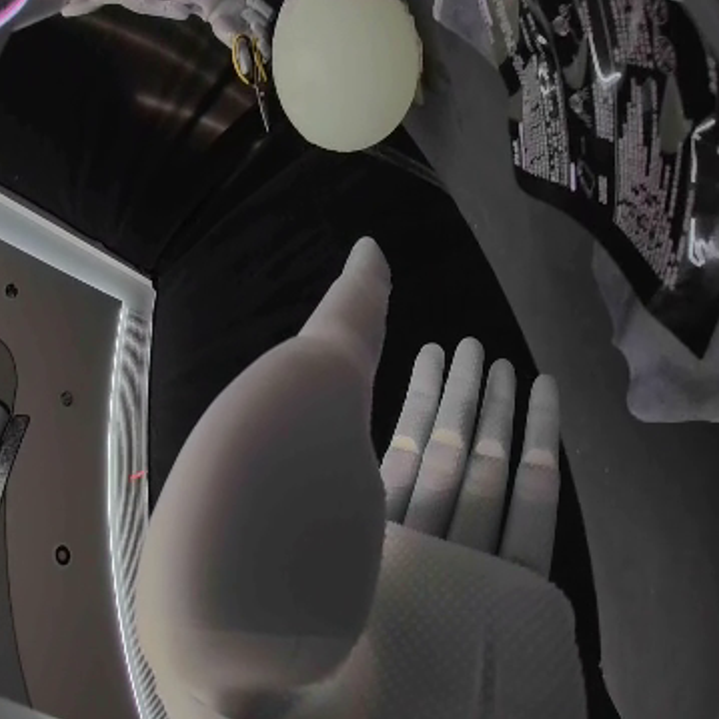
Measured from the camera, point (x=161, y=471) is 110 centimeters away.
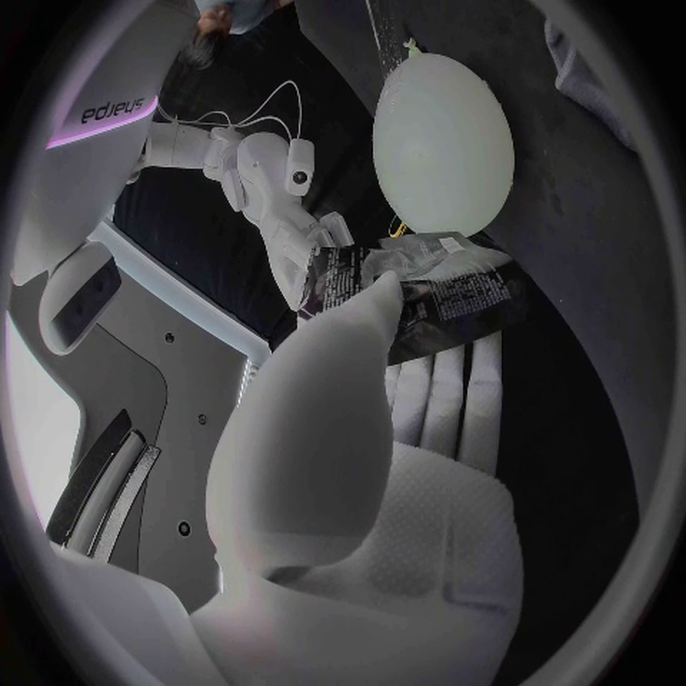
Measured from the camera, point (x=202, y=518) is 87 centimeters away.
